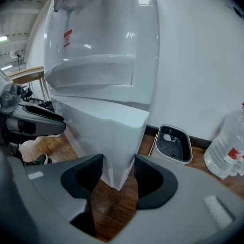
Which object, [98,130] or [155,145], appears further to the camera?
[155,145]

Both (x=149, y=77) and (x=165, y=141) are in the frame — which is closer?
(x=149, y=77)

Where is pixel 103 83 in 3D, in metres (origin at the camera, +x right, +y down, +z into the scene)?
(-0.024, -0.050, 0.085)

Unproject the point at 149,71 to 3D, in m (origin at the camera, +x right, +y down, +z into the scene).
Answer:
(0.031, -0.055, 0.066)

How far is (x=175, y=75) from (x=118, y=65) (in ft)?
1.300

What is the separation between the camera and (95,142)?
0.098 metres

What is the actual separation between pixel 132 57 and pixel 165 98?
38.8cm

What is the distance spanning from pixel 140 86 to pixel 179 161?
0.283m

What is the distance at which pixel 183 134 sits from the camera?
12.57 inches

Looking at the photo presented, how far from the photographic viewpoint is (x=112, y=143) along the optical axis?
0.273 feet

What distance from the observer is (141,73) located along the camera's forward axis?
69mm

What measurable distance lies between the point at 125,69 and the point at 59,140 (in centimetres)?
63.8

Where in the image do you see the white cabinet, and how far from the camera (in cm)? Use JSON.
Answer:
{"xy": [106, 128], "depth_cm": 7.7}

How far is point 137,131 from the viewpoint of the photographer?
6.5 centimetres

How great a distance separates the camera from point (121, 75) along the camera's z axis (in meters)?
0.074

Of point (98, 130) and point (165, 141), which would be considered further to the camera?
point (165, 141)

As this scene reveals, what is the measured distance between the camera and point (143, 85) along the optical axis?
0.076 metres

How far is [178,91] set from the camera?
315 millimetres
